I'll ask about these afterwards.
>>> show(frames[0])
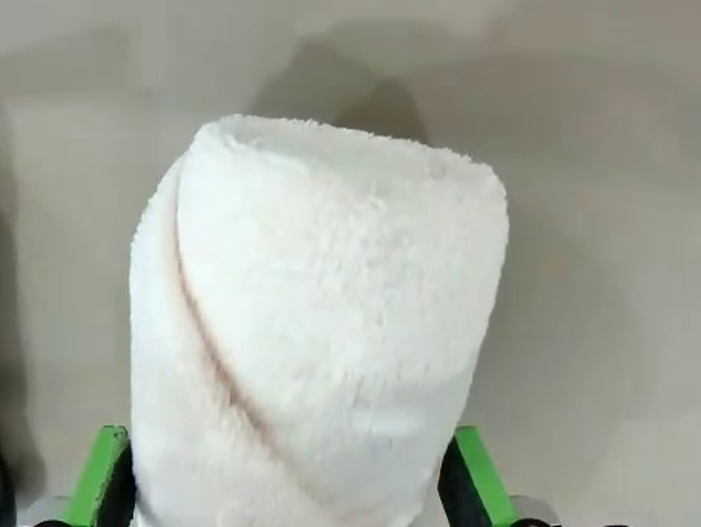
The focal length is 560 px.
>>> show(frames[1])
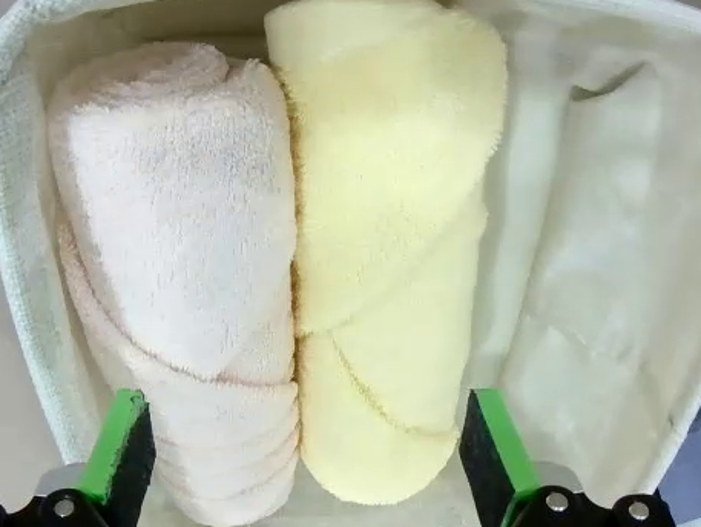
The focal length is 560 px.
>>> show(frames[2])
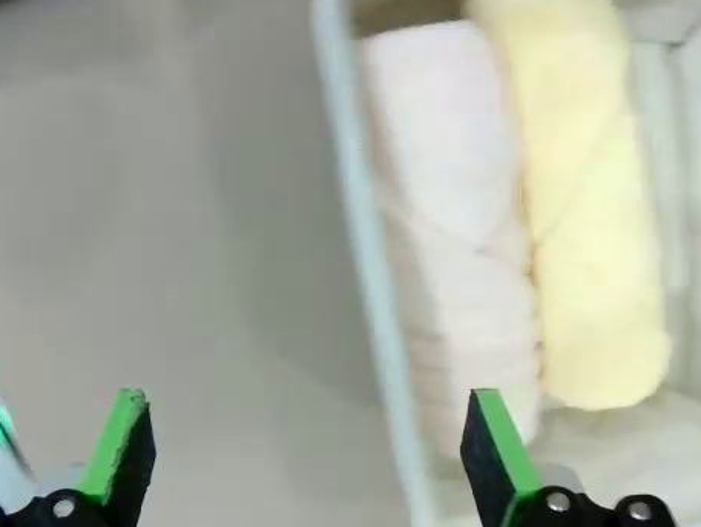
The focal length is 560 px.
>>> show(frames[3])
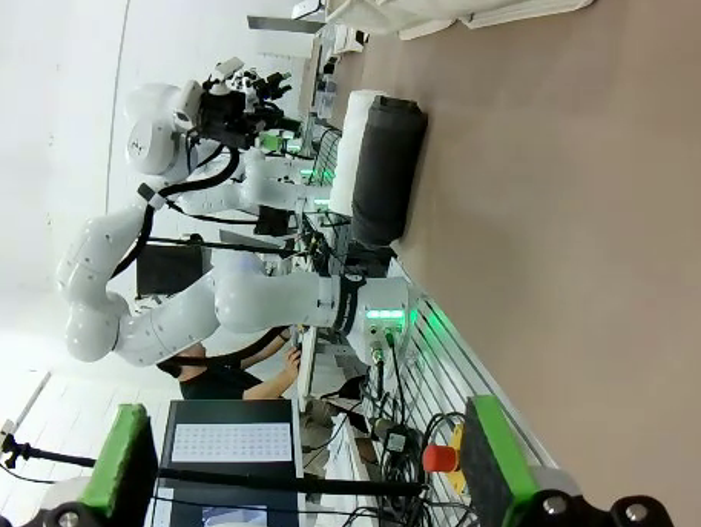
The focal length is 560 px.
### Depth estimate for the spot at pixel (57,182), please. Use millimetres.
4197 mm.

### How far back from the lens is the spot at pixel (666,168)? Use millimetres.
288 mm.

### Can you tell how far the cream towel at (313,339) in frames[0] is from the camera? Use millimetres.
87 mm.

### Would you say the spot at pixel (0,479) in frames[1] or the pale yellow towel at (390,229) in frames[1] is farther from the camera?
The spot at pixel (0,479) in frames[1].

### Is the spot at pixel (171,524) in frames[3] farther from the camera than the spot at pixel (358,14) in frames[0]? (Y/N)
Y.

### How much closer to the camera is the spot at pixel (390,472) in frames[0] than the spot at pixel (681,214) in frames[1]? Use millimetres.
96 mm.

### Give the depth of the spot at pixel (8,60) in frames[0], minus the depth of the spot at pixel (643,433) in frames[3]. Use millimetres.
-119 mm.

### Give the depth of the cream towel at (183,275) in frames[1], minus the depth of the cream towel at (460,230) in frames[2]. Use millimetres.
-81 mm.

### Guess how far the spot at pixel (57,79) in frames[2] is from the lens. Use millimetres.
317 mm.

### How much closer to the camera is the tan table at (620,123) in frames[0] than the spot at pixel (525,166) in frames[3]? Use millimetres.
338 mm.

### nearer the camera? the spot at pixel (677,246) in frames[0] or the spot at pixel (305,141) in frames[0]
The spot at pixel (305,141) in frames[0].

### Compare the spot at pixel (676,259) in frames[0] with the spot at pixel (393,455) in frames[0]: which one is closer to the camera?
The spot at pixel (393,455) in frames[0].

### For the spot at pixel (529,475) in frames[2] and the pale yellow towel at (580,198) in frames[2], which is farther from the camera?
The pale yellow towel at (580,198) in frames[2].

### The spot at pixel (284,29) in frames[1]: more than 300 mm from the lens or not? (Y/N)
N.

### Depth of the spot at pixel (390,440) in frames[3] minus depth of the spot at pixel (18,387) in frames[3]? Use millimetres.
-2535 mm.

